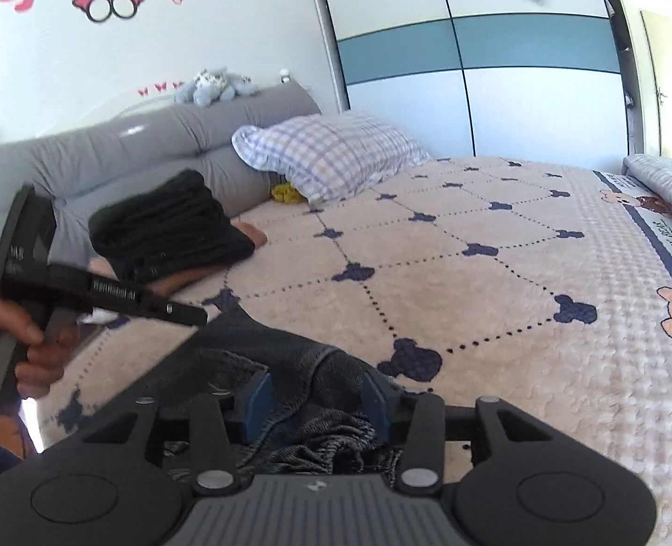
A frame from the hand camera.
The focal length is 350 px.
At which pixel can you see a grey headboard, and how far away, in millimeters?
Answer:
[136, 140], 791 mm
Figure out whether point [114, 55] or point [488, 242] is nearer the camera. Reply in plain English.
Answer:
Point [488, 242] is the nearer one.
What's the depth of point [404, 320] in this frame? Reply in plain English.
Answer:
385 mm, roughly.
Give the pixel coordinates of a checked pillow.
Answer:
[327, 150]
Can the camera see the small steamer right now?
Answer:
no
